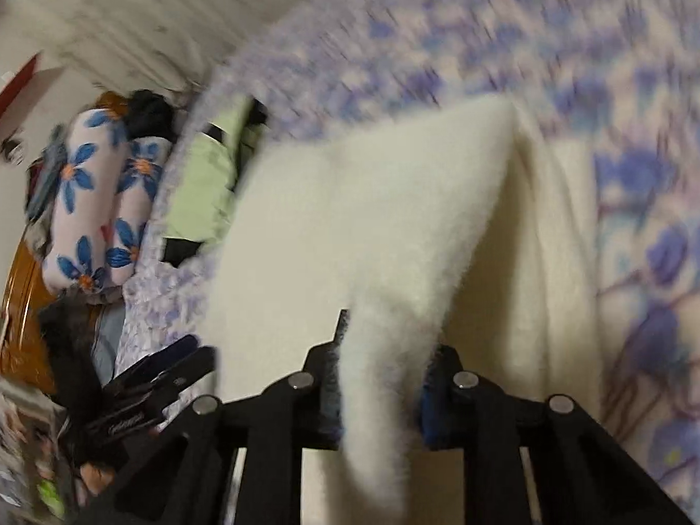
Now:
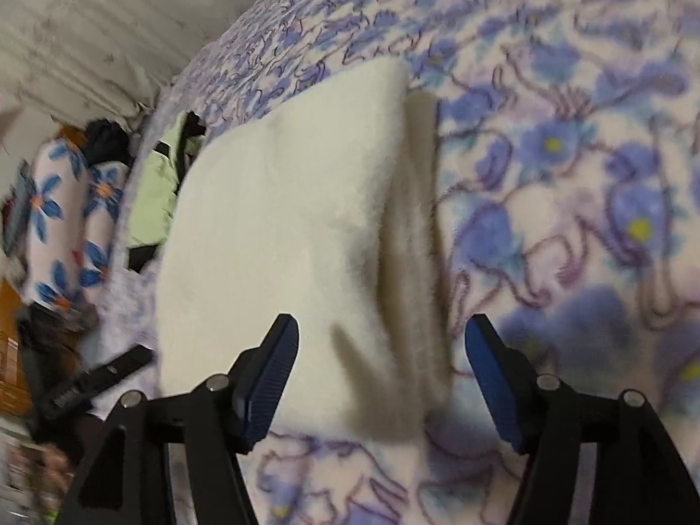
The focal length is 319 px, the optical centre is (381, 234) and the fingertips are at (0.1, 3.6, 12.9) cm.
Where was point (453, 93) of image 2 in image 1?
[614, 151]
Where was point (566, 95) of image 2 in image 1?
out of view
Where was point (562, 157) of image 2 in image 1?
out of view
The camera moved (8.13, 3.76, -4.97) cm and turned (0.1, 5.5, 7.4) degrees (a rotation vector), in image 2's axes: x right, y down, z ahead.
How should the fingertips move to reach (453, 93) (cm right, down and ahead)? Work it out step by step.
Same point in image 1: (614, 151)
Lens distortion: too large to triangulate
Depth: about 24.1 cm
Right of the camera: about 6.0 cm
Down from the camera: about -11.7 cm
From the fingertips = (right, down, depth) - fingertips = (6.0, -11.7, 24.1) - (0.1, 3.6, 12.9) = (5.9, -15.3, 11.2) cm
Between the fingers? no
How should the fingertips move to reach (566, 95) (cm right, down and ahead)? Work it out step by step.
Same point in image 1: out of view, so can't triangulate
Depth: about 17.8 cm
Right of the camera: about 12.8 cm
Down from the camera: about -9.6 cm
From the fingertips = (right, down, depth) - fingertips = (12.8, -9.6, 17.8) - (0.1, 3.6, 12.9) = (12.7, -13.2, 4.9) cm
Between the fingers? no
